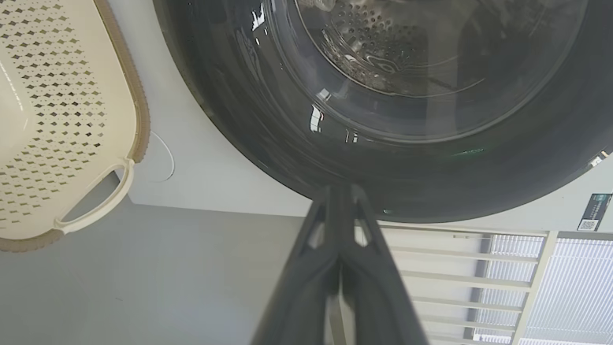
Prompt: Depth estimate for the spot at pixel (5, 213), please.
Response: Around 37.6 cm.

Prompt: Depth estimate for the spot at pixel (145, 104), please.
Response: Around 43.3 cm.

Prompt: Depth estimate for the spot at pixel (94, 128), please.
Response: Around 43.2 cm.

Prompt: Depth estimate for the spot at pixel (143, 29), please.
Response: Around 38.3 cm.

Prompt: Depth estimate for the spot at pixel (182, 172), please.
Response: Around 51.0 cm.

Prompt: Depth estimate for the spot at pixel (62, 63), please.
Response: Around 40.7 cm.

